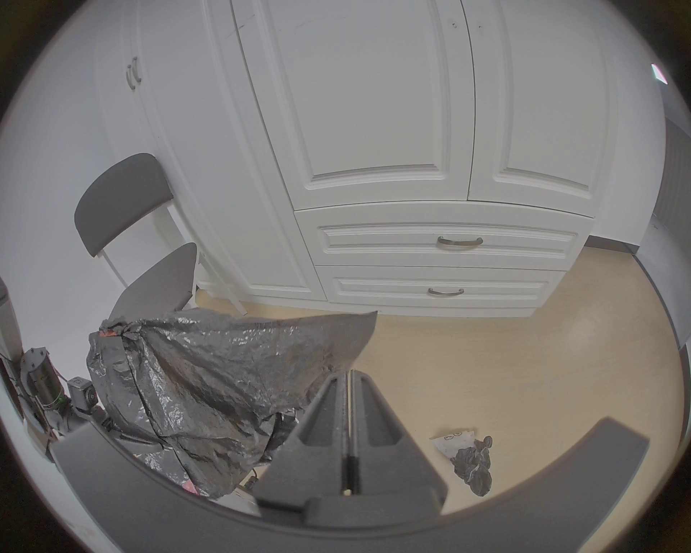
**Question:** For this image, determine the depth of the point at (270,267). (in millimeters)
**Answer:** 623 mm

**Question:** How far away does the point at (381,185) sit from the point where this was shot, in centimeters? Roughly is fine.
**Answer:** 36 cm

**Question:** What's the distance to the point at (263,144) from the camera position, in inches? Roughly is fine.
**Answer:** 13 in

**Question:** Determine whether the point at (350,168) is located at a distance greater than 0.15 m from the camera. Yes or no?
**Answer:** yes

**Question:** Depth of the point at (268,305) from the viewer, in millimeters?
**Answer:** 841 mm

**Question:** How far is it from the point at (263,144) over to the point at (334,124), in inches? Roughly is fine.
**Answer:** 6 in

